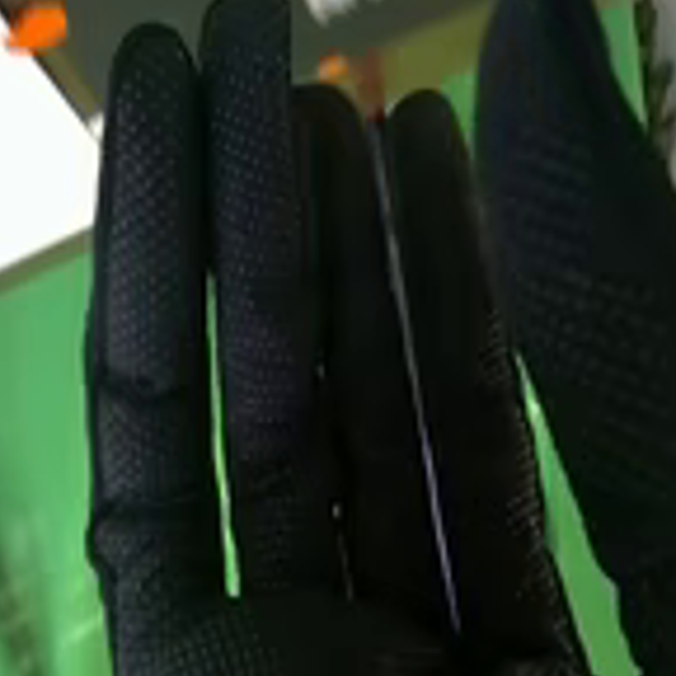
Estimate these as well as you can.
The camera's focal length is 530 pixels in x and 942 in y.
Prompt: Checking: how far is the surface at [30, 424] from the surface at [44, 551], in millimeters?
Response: about 159 mm

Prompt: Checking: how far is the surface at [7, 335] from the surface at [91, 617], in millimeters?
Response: about 393 mm

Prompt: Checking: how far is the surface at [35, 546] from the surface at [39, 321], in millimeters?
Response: about 278 mm

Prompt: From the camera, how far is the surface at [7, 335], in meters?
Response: about 1.197 m

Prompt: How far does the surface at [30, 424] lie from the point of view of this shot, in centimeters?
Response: about 119.9 cm

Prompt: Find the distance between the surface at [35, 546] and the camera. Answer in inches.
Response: about 46.9 in

